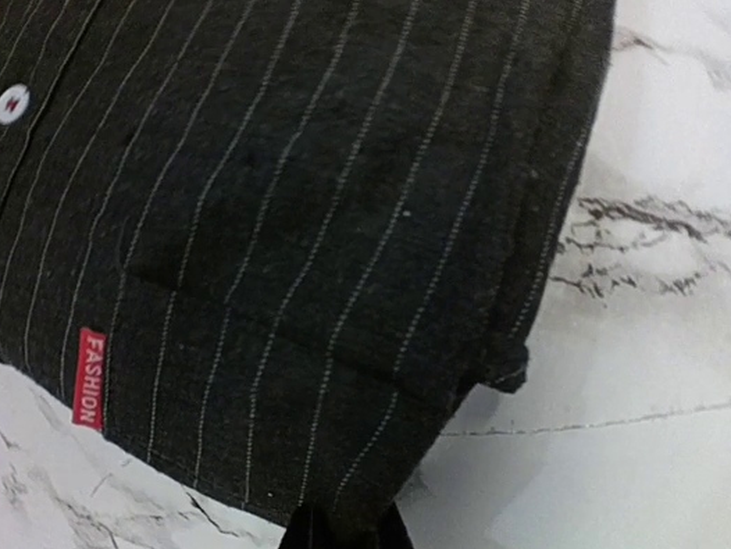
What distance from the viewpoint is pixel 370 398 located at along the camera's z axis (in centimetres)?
9.2

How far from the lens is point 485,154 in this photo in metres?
0.10

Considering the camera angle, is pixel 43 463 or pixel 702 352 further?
pixel 43 463

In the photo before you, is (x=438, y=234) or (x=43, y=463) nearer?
(x=438, y=234)

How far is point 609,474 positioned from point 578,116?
0.08 meters

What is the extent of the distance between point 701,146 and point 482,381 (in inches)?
3.24

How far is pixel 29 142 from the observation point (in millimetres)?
101

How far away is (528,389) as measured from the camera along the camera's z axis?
102 mm

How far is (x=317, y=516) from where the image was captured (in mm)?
87

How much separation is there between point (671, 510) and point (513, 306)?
0.07 meters

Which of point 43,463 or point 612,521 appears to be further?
point 43,463

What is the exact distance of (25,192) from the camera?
0.10 metres

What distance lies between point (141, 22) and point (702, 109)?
0.15m

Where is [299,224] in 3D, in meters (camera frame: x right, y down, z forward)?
(-0.013, -0.010, 0.096)

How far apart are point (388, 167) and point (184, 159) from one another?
1.75 inches

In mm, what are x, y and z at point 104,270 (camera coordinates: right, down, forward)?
(-58, -1, 96)

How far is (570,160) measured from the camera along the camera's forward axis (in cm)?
10.0

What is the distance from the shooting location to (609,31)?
0.10 m

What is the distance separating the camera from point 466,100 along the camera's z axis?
3.86 inches

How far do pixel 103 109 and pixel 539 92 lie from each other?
10.4 cm

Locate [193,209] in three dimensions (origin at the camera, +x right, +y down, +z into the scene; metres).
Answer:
(-0.036, -0.014, 0.096)
